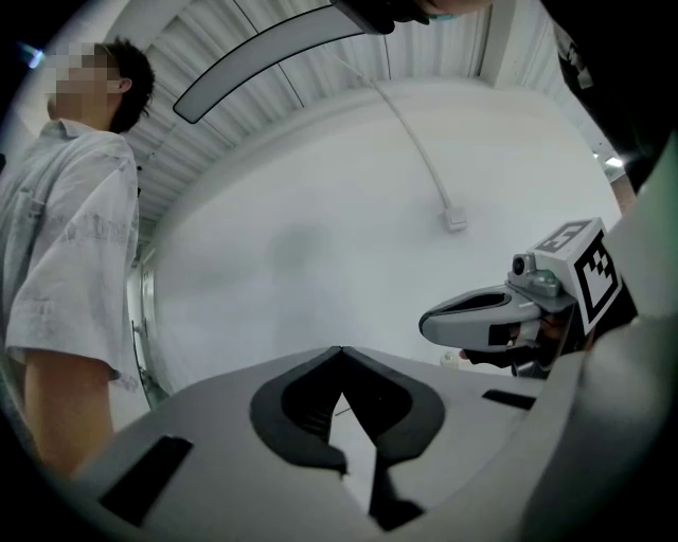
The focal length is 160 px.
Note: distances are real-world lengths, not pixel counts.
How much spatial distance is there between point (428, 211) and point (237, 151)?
153.3cm

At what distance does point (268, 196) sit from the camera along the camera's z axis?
2.796ft

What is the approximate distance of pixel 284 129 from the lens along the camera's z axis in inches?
36.02

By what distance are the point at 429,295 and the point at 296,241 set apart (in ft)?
2.088

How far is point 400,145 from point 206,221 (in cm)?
145.6

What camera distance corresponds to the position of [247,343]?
78.5 centimetres

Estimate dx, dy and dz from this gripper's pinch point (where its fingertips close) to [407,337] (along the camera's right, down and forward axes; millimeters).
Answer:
(258, 213, 460)

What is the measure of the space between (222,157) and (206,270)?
3.582 feet

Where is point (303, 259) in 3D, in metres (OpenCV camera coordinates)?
(-0.167, -0.044, 0.734)

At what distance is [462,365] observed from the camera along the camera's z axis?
1.584ft

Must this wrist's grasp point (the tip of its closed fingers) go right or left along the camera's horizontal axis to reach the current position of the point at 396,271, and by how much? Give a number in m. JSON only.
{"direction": "right", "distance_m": 0.219}

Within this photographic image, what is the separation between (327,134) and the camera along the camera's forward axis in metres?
0.791

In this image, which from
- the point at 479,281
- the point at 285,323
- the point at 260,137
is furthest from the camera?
the point at 260,137

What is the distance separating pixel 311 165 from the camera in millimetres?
788

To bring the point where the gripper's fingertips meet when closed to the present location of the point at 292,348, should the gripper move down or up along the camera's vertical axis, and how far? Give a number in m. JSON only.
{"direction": "down", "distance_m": 0.328}

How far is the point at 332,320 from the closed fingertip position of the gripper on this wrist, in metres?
0.579

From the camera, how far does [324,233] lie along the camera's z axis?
2.353ft

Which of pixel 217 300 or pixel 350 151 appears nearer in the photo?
pixel 350 151

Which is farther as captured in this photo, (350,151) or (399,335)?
(350,151)

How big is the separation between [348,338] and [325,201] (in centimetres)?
63.3

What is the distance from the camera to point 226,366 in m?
0.826

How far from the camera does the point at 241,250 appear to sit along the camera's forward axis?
86.6 centimetres

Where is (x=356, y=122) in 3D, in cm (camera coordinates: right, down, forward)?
(10.2, -87.7, 74.7)

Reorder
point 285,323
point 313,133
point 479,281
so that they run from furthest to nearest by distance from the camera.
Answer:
point 313,133 > point 285,323 > point 479,281

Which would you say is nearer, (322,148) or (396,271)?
(396,271)

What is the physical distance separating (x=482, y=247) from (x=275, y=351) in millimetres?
1056

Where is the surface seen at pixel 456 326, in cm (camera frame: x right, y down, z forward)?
(9.5, 4.7, 11.0)
